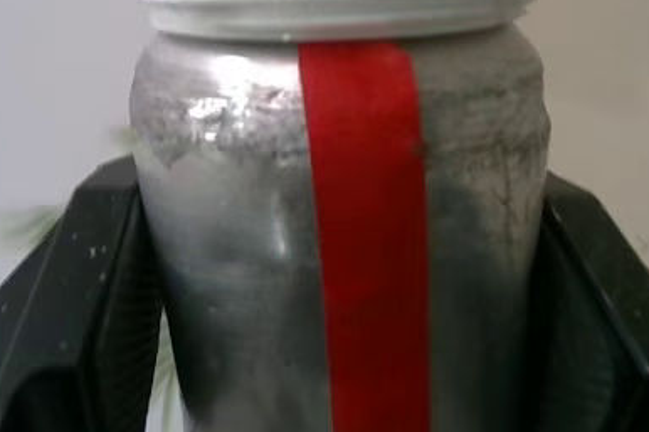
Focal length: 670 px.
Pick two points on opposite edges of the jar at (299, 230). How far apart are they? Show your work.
Physical span ≈ 4.0 cm
Opposite edges: (150, 230), (537, 230)
Span in pixels = 537 − 150 = 387 px
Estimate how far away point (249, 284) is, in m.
0.06
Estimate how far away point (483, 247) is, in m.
0.06
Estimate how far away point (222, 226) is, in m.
0.06
